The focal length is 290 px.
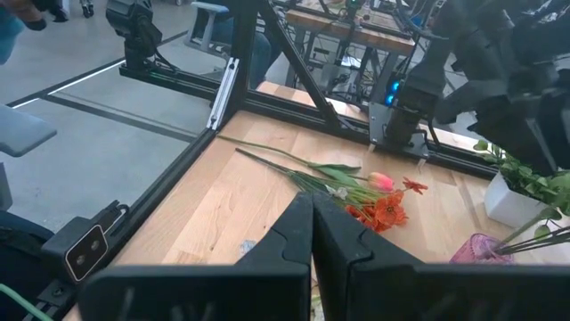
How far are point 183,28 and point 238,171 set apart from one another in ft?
11.937

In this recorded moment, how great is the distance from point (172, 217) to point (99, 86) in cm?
235.1

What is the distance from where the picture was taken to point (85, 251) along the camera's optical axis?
0.909ft

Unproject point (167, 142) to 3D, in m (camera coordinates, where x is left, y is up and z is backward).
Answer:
(0.738, 0.105, -1.826)

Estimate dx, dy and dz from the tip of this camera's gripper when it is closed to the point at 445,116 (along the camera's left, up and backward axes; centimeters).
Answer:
(-14.5, 6.0, -16.9)

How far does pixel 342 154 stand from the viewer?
1.878 ft

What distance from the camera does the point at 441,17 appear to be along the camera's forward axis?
13.94 inches

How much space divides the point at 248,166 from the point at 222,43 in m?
2.131

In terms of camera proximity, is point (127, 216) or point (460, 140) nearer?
point (127, 216)

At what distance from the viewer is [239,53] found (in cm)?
57.1

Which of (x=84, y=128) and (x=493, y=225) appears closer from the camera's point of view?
(x=493, y=225)

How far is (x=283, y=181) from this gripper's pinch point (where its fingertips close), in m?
0.367

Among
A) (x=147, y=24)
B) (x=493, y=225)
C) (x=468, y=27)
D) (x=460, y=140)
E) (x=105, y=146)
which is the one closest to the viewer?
(x=468, y=27)

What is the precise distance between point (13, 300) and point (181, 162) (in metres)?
0.248

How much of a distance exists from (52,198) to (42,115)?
0.801m

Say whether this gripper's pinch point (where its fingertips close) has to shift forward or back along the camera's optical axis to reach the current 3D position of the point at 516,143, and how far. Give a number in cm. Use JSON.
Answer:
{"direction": "forward", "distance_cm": 17.2}

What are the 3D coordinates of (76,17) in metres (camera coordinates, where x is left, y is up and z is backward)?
(2.456, 1.663, -3.373)

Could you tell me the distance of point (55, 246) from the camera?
0.841ft

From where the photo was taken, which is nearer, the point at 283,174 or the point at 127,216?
the point at 127,216

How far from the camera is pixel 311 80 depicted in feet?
1.875

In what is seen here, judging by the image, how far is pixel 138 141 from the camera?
1.786m

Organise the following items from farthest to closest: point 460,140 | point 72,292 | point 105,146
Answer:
point 105,146 → point 460,140 → point 72,292

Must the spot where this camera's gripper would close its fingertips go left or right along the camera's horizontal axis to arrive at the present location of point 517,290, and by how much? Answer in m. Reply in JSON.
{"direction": "right", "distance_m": 0.017}

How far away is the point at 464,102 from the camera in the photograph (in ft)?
0.866

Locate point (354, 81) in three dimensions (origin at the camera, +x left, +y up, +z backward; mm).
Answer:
(-641, 705, -2644)

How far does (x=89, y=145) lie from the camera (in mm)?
1671

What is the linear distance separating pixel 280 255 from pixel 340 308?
2.3 cm
